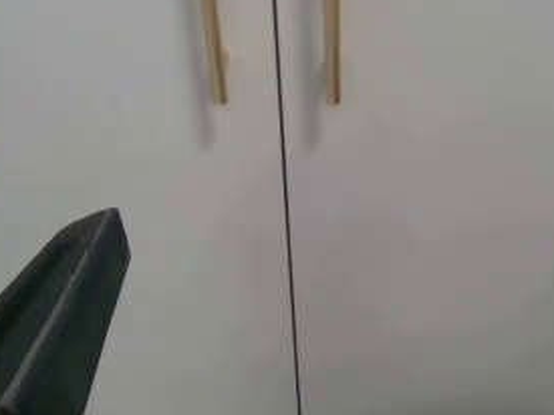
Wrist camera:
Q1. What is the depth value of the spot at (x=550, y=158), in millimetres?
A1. ~512 millimetres

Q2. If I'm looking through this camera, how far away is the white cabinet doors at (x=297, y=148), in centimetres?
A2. ~52.2 centimetres

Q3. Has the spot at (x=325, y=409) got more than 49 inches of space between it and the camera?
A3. No

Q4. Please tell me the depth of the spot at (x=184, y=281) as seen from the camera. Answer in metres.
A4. ~0.601 metres

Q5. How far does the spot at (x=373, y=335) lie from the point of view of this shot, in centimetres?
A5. ~62.4 centimetres

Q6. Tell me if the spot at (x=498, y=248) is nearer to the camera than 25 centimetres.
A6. No

